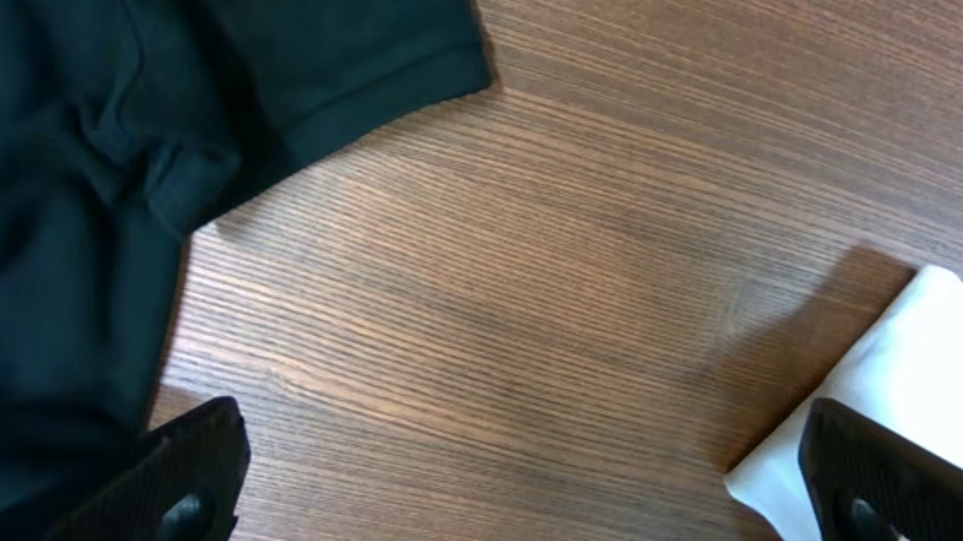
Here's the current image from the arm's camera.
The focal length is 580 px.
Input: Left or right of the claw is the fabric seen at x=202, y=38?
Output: Confirmed: left.
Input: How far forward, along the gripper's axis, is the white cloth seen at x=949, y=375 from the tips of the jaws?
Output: Still 4.6 inches.
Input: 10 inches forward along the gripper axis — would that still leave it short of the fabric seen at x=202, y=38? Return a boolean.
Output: False
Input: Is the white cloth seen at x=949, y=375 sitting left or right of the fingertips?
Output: Going by the photo, right.
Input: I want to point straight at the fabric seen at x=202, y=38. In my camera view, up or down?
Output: Up, in its own frame.
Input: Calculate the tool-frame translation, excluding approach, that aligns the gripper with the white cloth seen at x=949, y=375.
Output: You'd move 7.0 inches to the right and 3.6 inches down.
